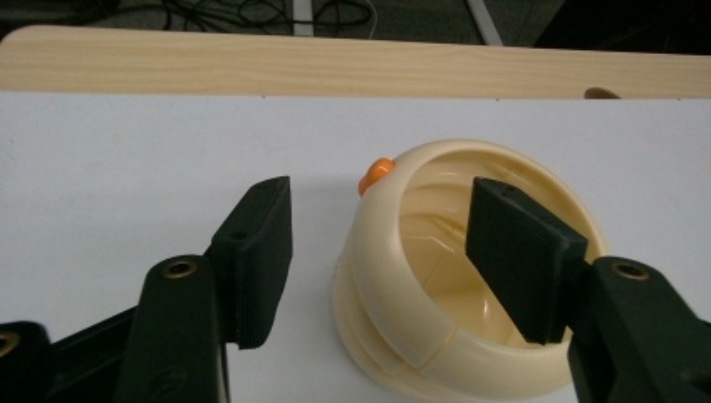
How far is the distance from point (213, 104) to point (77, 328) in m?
0.160

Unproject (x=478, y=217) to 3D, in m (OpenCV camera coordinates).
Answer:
(0.035, 0.004, 0.105)

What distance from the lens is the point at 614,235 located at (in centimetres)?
26.2

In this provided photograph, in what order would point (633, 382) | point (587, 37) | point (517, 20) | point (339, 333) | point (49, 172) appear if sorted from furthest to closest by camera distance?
1. point (517, 20)
2. point (587, 37)
3. point (49, 172)
4. point (339, 333)
5. point (633, 382)

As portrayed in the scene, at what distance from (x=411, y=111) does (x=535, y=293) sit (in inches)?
9.02

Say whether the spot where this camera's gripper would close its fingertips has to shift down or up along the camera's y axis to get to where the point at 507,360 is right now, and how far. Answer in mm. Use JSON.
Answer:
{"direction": "down", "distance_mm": 42}

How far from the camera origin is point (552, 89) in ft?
1.195

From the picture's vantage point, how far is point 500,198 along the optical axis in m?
0.093

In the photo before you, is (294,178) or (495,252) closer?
(495,252)

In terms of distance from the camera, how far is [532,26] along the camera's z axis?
1457 millimetres

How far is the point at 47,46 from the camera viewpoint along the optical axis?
0.288 meters

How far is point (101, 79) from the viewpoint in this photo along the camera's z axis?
0.279 m

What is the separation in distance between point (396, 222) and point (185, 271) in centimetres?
7.2

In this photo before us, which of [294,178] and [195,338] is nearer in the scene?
[195,338]

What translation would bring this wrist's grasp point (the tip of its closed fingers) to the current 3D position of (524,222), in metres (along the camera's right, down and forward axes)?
(0.030, -0.003, -0.029)

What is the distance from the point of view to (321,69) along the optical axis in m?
0.323

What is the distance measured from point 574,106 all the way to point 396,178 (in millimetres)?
271

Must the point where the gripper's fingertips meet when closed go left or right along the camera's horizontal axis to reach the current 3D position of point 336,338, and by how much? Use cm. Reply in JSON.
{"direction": "left", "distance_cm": 2.0}

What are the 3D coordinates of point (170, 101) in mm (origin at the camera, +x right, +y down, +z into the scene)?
(-132, -71, 257)

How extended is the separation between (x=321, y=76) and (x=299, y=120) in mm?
72

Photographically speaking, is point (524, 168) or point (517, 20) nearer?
point (524, 168)

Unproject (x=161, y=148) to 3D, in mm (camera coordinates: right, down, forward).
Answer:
(-127, -35, 237)

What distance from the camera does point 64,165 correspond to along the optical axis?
22.0 centimetres

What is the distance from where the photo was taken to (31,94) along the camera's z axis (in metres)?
0.241

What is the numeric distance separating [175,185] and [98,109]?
8.3 cm

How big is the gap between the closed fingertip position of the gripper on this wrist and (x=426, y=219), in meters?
0.079

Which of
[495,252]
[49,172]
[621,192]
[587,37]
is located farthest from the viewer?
[587,37]
